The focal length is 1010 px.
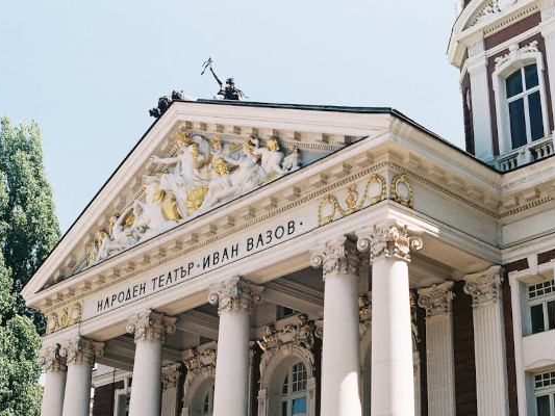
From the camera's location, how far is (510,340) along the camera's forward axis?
2661 centimetres

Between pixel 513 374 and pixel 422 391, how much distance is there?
116 inches

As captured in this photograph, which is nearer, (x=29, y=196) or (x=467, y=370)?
(x=467, y=370)

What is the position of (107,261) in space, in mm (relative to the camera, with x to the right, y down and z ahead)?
(-5504, 1739, 32844)

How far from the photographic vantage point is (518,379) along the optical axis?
85.3ft

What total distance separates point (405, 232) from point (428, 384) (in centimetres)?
525

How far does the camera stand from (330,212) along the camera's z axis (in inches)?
1037

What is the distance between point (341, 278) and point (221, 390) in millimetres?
5001

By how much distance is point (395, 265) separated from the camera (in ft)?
80.4

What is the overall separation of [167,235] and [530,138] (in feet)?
37.6

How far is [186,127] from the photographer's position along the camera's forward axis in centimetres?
3227

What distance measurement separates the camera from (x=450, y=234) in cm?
2609

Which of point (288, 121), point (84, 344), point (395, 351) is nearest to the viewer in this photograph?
point (395, 351)

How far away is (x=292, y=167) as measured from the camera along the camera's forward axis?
90.6ft

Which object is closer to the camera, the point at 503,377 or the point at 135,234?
the point at 503,377

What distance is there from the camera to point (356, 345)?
81.2ft

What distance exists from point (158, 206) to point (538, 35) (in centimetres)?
1328

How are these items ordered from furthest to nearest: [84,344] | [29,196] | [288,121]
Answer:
[29,196] → [84,344] → [288,121]

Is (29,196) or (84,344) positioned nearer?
(84,344)

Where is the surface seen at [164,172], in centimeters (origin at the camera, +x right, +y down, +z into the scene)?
(-368, -117, 3289)

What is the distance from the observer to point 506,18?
3332 cm

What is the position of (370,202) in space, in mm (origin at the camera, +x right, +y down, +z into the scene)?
(2312, -143, 25310)

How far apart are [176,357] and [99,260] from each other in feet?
17.5
